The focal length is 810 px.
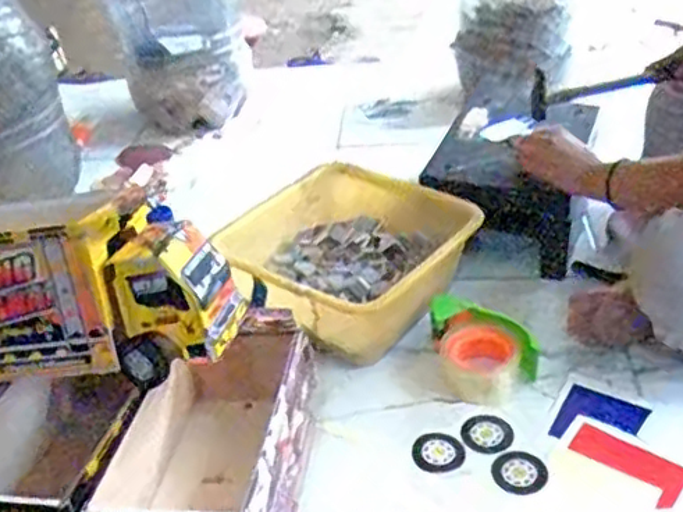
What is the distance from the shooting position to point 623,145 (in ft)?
3.800

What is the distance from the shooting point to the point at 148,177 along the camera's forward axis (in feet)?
4.556

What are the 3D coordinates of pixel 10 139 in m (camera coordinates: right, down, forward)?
(-0.505, -0.177, 1.237)

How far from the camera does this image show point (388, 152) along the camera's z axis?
1.421m

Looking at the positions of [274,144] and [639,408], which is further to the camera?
[274,144]

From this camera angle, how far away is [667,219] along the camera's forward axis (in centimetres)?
85.9

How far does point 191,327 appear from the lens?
69.4cm

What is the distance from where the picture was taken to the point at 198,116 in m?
1.511

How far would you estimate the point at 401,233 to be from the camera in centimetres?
109.9

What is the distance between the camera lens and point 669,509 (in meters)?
0.782

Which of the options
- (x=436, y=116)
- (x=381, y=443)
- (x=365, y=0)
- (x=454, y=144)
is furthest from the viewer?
(x=365, y=0)

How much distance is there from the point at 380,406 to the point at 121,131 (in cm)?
89.3

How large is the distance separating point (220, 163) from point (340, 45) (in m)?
0.704

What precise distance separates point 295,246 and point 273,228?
0.040 meters

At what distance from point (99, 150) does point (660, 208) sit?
40.18 inches

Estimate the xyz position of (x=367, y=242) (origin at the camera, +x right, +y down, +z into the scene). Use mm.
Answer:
(36, -18, 1096)

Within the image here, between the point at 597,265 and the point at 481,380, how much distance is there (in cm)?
27.6

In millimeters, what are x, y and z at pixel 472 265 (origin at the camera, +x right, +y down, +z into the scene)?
(178, 12, 1095)

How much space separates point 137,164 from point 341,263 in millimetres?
541

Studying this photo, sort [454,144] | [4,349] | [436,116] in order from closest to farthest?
[4,349]
[454,144]
[436,116]

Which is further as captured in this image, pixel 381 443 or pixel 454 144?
pixel 454 144

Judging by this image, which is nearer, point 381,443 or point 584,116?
point 381,443

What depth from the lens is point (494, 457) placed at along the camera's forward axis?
2.810 ft
